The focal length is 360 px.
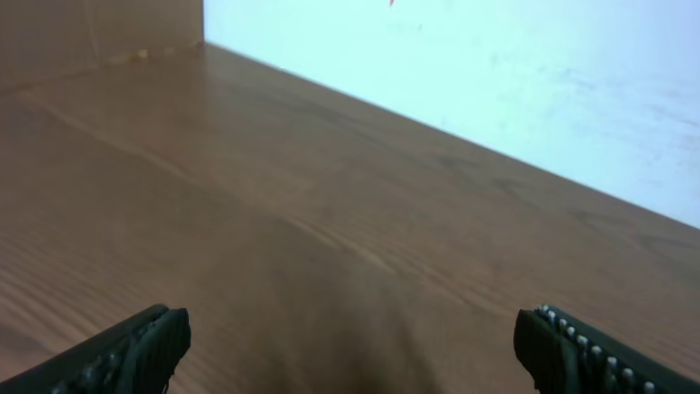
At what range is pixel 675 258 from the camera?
473 millimetres

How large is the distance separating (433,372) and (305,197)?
22.1cm

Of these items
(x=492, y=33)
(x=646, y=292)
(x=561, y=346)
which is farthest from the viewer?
(x=492, y=33)

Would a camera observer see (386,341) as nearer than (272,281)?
Yes

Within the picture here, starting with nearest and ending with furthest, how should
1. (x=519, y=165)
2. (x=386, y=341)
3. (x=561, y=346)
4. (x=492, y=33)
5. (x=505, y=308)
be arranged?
(x=561, y=346) < (x=386, y=341) < (x=505, y=308) < (x=492, y=33) < (x=519, y=165)

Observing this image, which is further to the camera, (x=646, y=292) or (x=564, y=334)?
(x=646, y=292)

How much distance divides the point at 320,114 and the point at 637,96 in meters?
0.454

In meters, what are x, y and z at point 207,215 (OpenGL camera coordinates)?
(-0.141, -0.018, -0.360)

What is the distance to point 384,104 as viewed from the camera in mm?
638

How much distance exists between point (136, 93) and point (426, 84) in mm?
434

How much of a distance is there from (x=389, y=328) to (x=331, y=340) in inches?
2.02

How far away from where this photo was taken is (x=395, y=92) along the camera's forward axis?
62.1 cm

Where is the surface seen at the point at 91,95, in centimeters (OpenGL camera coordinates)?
(-34.3, 13.4, -48.2)

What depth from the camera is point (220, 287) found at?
301 mm

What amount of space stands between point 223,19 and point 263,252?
0.531m

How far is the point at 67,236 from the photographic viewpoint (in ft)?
1.008

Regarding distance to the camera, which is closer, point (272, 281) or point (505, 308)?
point (272, 281)

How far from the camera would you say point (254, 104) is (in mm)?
556

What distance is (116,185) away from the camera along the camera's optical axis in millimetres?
365

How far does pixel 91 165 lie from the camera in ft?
1.249

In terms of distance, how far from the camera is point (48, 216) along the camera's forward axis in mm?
319

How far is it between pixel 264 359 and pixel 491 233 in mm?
297

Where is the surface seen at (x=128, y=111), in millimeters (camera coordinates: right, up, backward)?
(-287, 111, -470)
